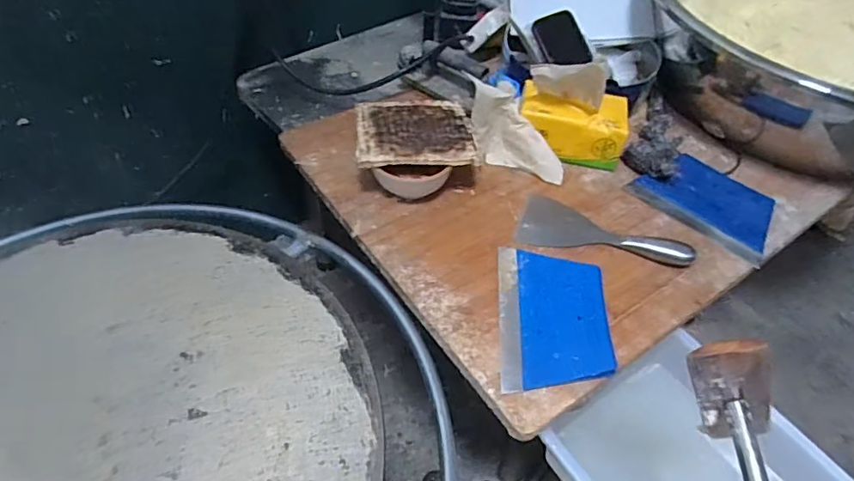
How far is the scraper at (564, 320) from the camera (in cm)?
61.8
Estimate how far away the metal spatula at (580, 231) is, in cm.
69.3
